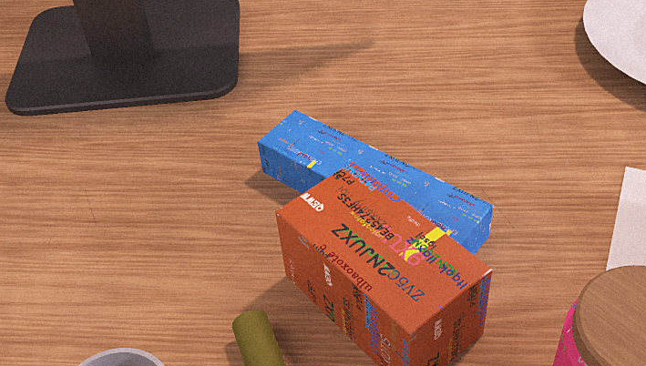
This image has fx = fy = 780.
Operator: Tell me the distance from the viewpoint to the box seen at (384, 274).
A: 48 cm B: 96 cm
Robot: A
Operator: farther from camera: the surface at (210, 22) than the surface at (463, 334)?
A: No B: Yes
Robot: B
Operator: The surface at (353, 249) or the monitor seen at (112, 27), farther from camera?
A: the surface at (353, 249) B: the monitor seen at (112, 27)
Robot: B
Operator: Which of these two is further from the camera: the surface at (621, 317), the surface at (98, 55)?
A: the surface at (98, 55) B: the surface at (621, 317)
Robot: A
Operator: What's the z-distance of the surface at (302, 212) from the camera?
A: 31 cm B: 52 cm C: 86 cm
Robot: B
